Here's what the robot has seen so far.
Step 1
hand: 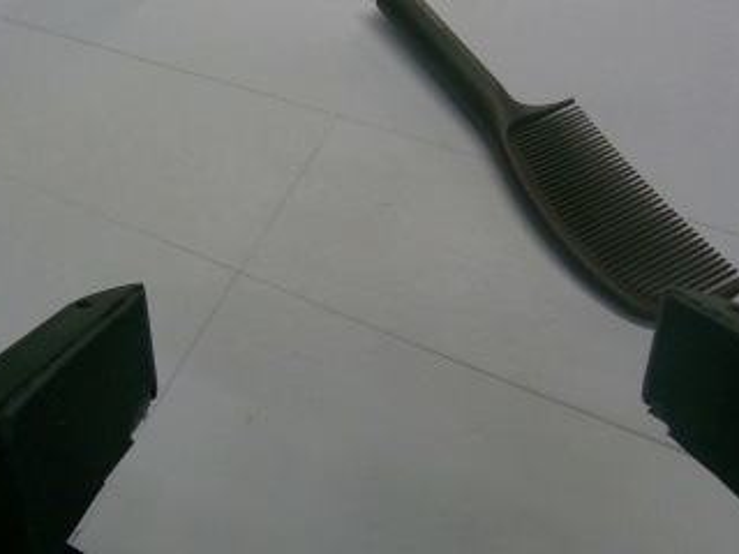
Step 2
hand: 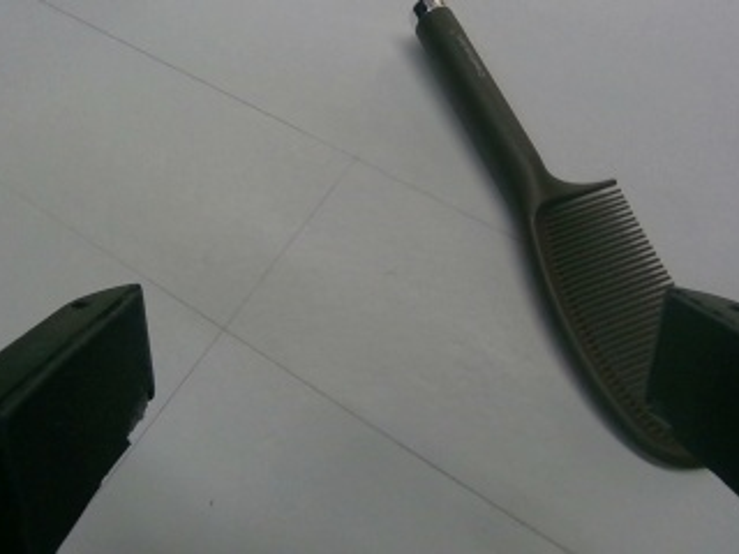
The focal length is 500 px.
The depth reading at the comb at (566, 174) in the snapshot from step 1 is twenty-two centimetres.
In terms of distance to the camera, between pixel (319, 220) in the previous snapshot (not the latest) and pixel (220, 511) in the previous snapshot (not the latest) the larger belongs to pixel (319, 220) in the previous snapshot (not the latest).
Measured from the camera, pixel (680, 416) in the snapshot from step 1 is nine centimetres away.
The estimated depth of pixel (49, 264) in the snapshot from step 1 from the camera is twenty-one centimetres.
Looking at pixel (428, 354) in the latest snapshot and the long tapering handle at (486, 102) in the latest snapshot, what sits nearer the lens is pixel (428, 354) in the latest snapshot.
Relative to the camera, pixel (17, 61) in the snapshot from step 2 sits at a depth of twenty-four centimetres.
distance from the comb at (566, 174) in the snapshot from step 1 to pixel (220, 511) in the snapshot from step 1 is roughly nineteen centimetres
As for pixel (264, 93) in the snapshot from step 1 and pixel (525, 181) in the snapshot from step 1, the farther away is pixel (264, 93) in the snapshot from step 1.
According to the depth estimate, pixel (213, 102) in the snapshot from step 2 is twenty-three centimetres from the camera.
